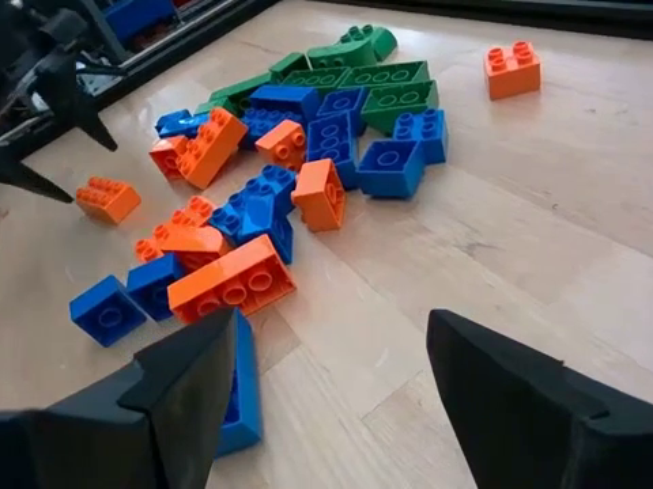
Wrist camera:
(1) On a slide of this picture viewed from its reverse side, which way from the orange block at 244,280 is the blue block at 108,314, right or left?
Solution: right
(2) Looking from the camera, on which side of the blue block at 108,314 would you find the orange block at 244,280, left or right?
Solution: right
